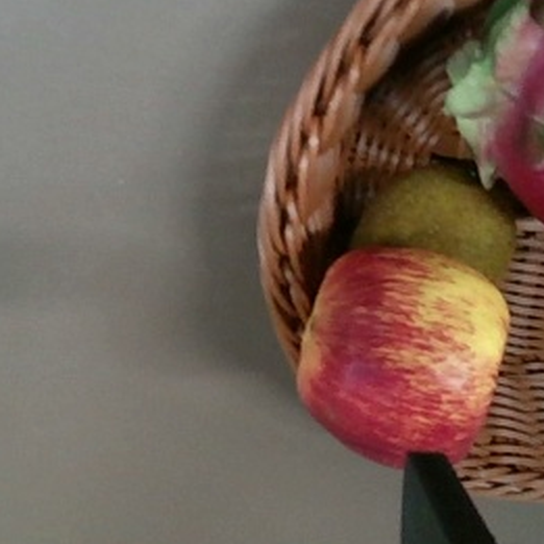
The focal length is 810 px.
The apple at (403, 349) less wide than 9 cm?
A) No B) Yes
B
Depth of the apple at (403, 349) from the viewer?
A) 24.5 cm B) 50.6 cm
A
